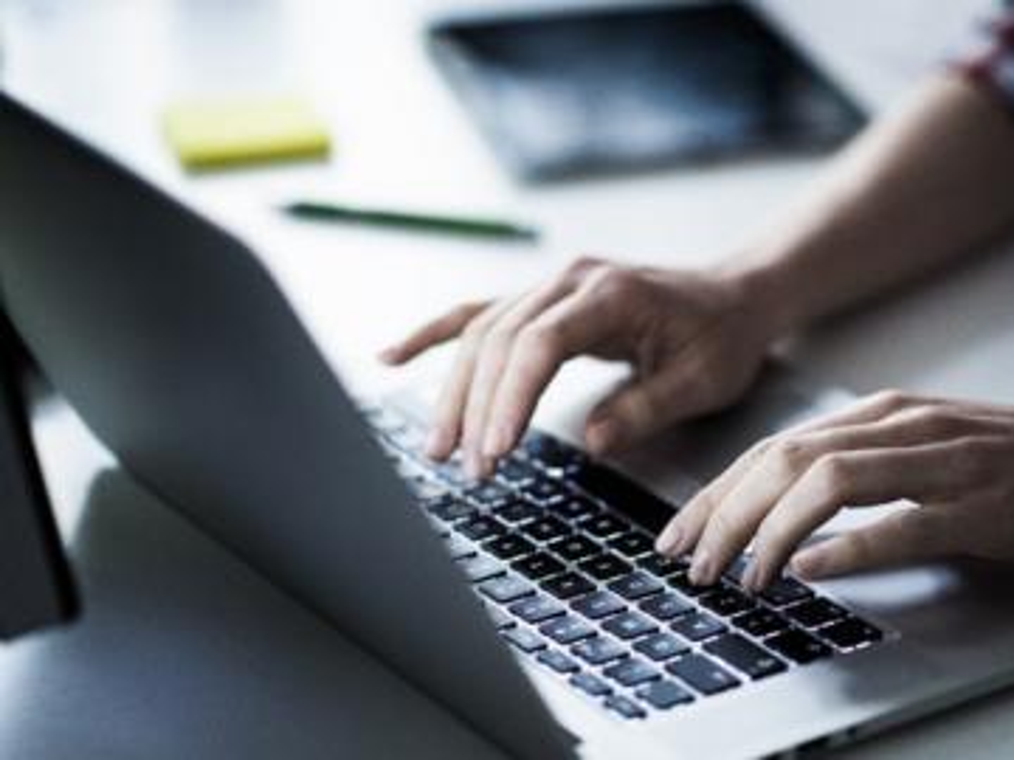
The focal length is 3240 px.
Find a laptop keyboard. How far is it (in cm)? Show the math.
Pixel: (609, 578)
Edge pixels: (367, 415), (852, 651)
Size in pixels = sqrt((852 - 367)**2 + (651 - 415)**2) = 539 px
True size ~ 21.2 cm
Depth = focal length * true size / size in pixels = 3240 * 21.2 / 539 = 127.4 cm
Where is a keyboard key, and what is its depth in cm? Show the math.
Pixel: (623, 496)
Edge pixels: (578, 468), (668, 519)
Size in pixels = sqrt((668 - 578)**2 + (519 - 468)**2) = 103 px
True size ~ 4.3 cm
Depth = focal length * true size / size in pixels = 3240 * 4.3 / 103 = 135.3 cm
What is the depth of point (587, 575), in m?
1.291
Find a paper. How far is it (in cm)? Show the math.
Pixel: (243, 130)
Edge pixels: (167, 130), (328, 130)
Size in pixels = 328 - 167 = 161 px
True size ~ 8.7 cm
Depth = focal length * true size / size in pixels = 3240 * 8.7 / 161 = 175.1 cm
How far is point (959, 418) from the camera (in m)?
1.313
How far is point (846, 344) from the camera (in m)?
1.552
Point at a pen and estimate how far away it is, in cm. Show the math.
Pixel: (412, 220)
Edge pixels: (283, 206), (539, 235)
Size in pixels = sqrt((539 - 283)**2 + (235 - 206)**2) = 258 px
True size ~ 13.1 cm
Depth = focal length * true size / size in pixels = 3240 * 13.1 / 258 = 164.5 cm
